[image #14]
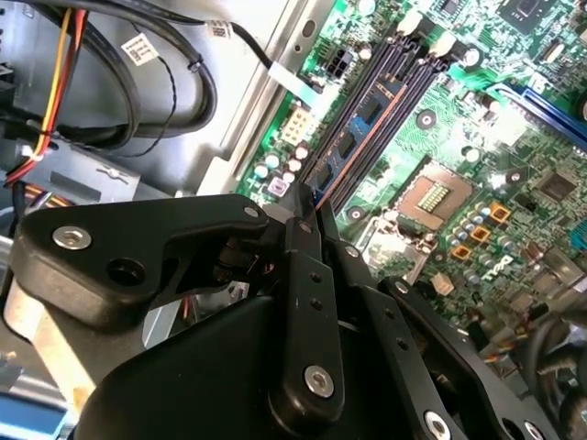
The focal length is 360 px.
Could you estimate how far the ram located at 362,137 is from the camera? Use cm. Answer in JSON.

{"estimate_cm": 14.4}

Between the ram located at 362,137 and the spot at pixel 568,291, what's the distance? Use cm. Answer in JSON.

{"estimate_cm": 21.7}

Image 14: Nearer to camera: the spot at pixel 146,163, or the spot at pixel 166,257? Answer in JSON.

{"estimate": "spot at pixel 166,257"}

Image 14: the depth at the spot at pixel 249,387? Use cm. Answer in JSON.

{"estimate_cm": 6.4}

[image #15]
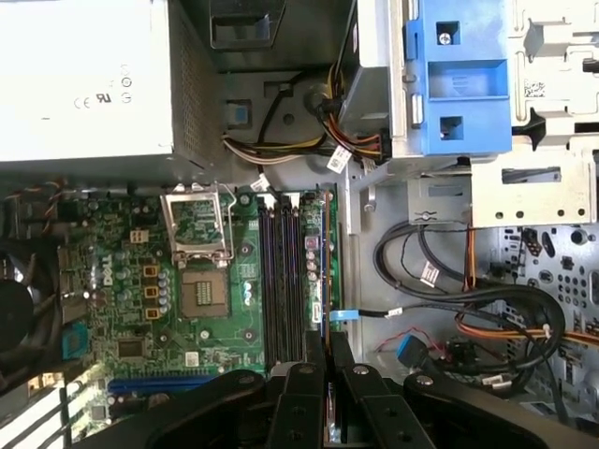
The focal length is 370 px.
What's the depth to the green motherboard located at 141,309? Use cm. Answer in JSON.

{"estimate_cm": 32.1}

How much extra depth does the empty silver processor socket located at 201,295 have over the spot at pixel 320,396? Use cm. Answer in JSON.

{"estimate_cm": 22.5}

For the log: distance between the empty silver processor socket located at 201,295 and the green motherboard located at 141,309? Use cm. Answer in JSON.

{"estimate_cm": 5.5}

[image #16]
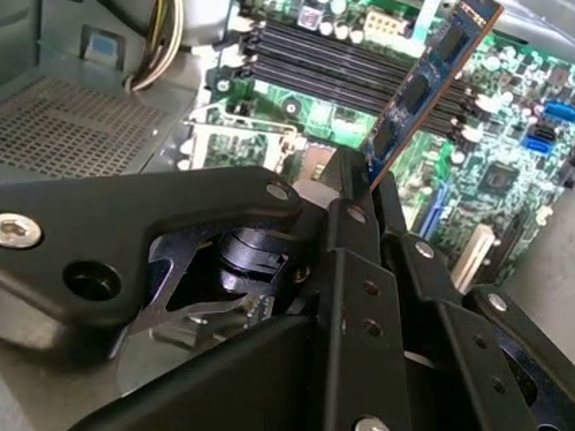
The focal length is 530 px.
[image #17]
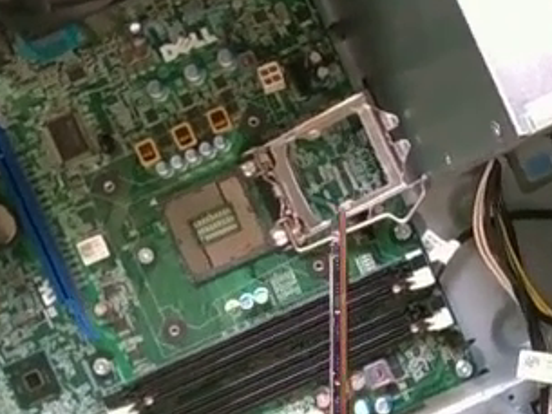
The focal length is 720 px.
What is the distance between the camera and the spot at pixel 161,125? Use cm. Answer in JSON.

{"estimate_cm": 34.7}

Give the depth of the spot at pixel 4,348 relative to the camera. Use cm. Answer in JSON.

{"estimate_cm": 33.8}

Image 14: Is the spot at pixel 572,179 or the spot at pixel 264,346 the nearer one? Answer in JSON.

{"estimate": "spot at pixel 264,346"}

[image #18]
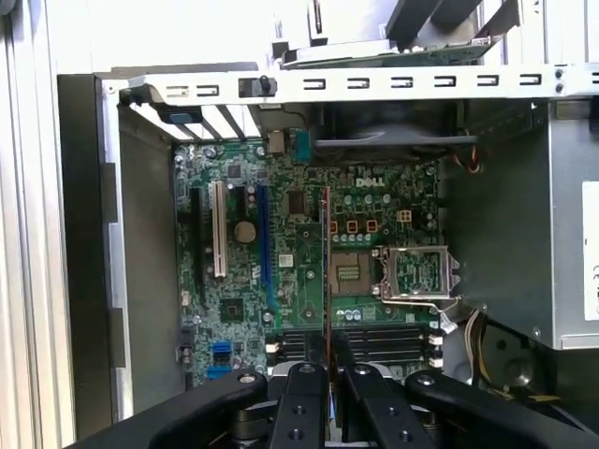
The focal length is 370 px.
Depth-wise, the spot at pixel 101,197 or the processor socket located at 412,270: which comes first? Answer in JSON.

{"estimate": "spot at pixel 101,197"}

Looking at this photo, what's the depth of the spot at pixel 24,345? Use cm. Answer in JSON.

{"estimate_cm": 35.9}

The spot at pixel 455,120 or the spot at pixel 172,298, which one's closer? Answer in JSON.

{"estimate": "spot at pixel 455,120"}

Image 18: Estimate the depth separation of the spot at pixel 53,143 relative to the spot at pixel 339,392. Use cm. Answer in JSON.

{"estimate_cm": 23.3}

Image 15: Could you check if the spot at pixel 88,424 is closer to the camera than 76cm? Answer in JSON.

{"estimate": true}

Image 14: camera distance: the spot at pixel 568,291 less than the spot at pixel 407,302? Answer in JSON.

{"estimate": false}

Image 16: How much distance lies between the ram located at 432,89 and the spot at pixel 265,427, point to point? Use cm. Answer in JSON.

{"estimate_cm": 10.0}

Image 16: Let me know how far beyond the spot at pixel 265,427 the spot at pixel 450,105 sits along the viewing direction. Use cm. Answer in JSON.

{"estimate_cm": 24.9}

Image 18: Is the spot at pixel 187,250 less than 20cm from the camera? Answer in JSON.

{"estimate": false}

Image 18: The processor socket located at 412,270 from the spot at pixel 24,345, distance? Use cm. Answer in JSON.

{"estimate_cm": 38.5}

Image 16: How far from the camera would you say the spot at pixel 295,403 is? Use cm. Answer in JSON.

{"estimate_cm": 7.3}

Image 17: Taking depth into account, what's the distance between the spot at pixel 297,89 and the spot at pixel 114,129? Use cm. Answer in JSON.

{"estimate_cm": 8.9}

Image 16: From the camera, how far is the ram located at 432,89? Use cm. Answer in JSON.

{"estimate_cm": 13.7}

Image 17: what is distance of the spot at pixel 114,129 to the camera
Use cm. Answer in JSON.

{"estimate_cm": 34.7}

